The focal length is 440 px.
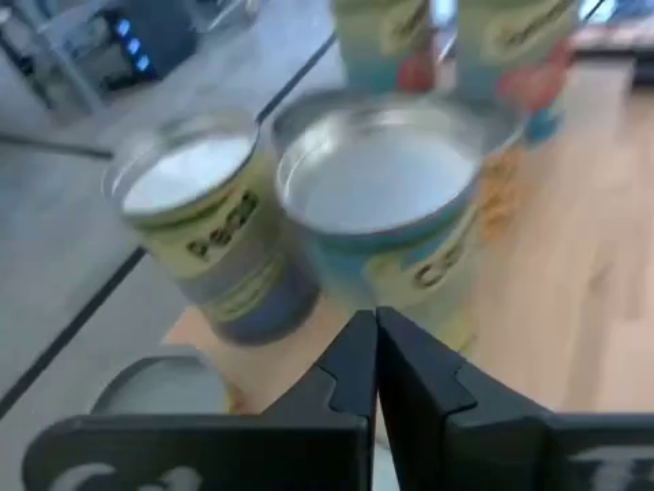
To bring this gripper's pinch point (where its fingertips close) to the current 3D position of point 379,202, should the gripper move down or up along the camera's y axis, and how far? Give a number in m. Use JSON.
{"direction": "up", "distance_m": 0.033}

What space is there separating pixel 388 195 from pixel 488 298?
103 mm

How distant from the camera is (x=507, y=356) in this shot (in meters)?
0.192

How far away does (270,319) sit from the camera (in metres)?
0.215

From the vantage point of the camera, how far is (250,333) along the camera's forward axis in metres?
0.220

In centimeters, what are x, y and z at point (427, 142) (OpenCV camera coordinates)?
(3.5, -3.6, 15.2)

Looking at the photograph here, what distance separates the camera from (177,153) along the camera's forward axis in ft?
0.606

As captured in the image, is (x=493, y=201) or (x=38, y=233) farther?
(x=38, y=233)

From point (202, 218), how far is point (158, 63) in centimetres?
340.8

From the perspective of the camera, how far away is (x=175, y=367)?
0.633 ft

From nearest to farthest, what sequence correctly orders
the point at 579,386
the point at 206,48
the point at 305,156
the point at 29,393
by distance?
the point at 305,156 < the point at 579,386 < the point at 29,393 < the point at 206,48

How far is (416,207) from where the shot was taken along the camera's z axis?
132mm

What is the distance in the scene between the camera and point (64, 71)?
2.734 m

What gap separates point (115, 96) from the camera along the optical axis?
2.993 meters

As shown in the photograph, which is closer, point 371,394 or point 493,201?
point 371,394

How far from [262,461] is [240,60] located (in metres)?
3.199

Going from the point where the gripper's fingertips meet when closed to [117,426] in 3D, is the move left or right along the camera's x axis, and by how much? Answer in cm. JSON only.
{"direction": "left", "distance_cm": 2.8}

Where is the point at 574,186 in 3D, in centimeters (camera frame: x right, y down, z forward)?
(13.9, -3.3, 24.5)

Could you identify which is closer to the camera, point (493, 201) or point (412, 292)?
point (412, 292)

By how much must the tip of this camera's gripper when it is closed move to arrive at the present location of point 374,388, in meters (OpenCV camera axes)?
(-0.004, 0.002, -0.040)

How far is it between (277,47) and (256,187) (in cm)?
307.6

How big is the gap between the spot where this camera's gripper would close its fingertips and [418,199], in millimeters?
45

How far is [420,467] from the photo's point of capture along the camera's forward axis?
2.76 inches

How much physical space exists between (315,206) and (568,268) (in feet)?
0.464

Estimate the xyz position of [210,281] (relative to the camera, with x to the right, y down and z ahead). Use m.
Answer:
(-0.049, 0.015, 0.188)

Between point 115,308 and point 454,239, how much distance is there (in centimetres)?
170.4

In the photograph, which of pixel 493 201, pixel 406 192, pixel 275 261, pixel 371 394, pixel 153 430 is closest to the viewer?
pixel 153 430
